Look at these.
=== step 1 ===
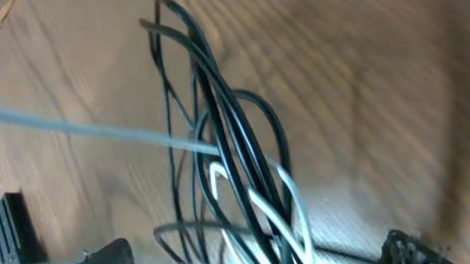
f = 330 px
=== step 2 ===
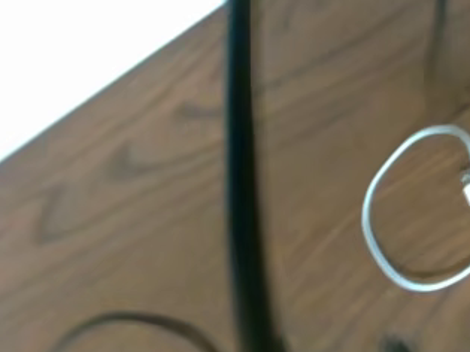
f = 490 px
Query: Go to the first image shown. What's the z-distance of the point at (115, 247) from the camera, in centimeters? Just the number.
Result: 8.6
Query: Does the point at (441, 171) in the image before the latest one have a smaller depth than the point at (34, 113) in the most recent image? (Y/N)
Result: Y
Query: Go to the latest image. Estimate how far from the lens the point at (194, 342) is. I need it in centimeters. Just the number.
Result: 38.2
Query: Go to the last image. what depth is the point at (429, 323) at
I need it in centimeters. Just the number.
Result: 31.5
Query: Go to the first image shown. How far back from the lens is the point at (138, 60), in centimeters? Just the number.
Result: 41.4
